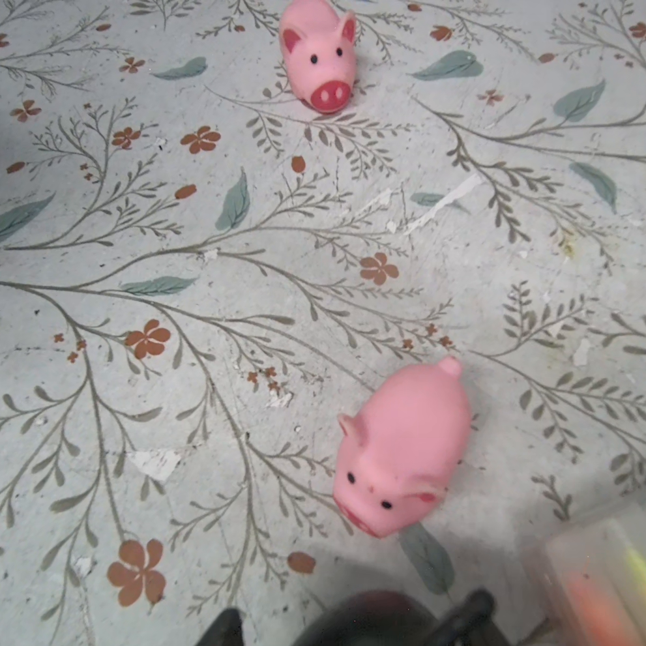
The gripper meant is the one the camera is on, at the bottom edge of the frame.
Q1. In this image, is the figurine located at (318, 36) less than 0.5 metres from the tips of the fingers? (Y/N)
A1. Y

Q2. what sideways move puts the gripper in line with the pink pig located at (405, 438)? [meters] Number only. Use signs: + is left.
A2. -0.015

Q3. Determine if the end effector, advanced 0.058 metres along its pointing direction, would still be short of the pink pig located at (405, 438). (Y/N)
A3. N

